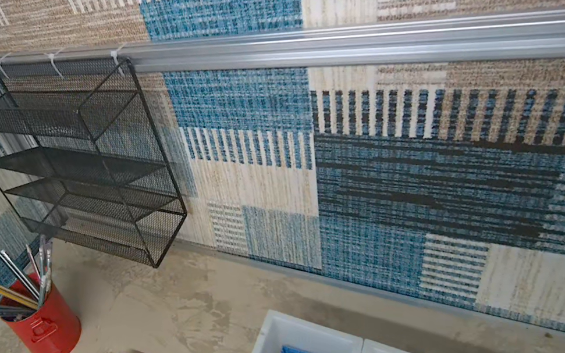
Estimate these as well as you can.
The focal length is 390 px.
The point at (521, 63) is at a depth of 45 cm.
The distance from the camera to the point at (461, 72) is 47 cm.
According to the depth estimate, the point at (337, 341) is 52 cm from the camera.
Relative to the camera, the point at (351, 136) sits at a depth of 55 cm.
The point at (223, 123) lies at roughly 59 cm from the camera.
